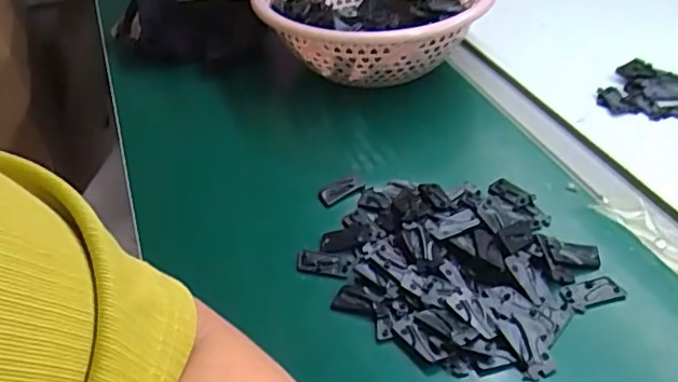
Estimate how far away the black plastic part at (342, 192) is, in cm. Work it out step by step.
Opposite edges: (319, 200), (356, 179)
Actual size ≈ 3.0 cm
Size in the image = √((356 - 319)² + (200 - 179)²) = 43 px
Focal length ≈ 620 px
Depth = focal length × actual size / size in the image = 620 × 3.0 / 43 = 43.3 cm
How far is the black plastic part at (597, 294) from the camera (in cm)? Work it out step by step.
Opposite edges: (565, 302), (619, 285)
Actual size ≈ 3.2 cm
Size in the image = √((619 - 565)² + (302 - 285)²) = 57 px
Depth = focal length × actual size / size in the image = 620 × 3.2 / 57 = 34.8 cm
